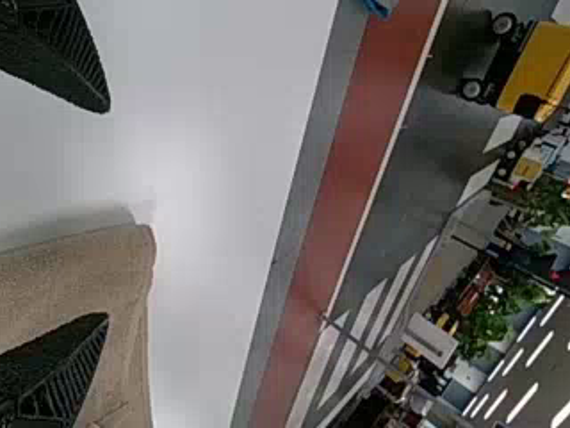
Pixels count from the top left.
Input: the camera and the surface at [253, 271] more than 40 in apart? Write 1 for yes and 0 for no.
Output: 0
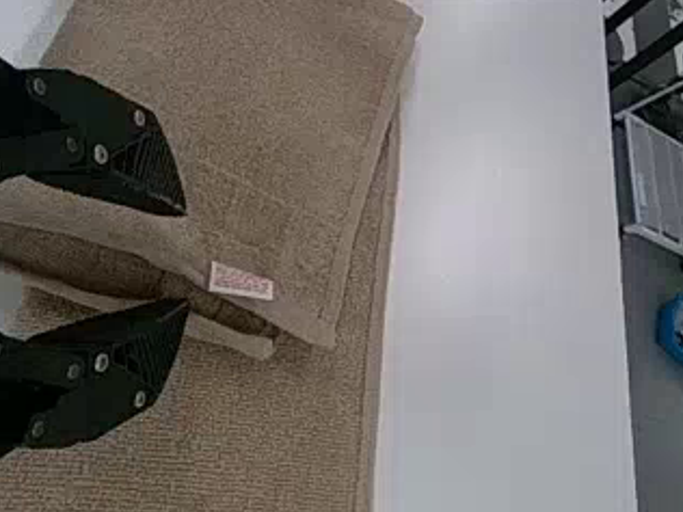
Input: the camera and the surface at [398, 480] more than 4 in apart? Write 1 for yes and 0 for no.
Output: 1
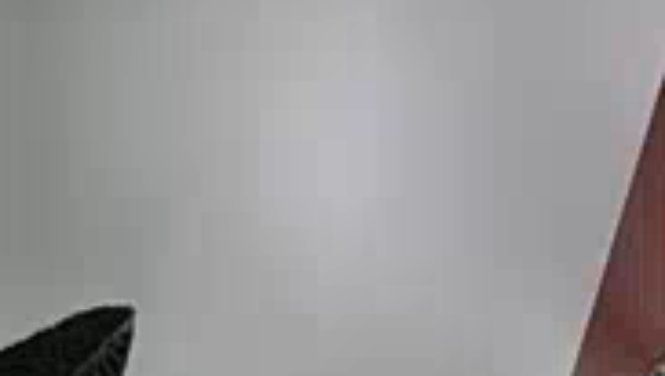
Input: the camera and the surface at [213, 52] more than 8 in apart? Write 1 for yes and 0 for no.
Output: 1
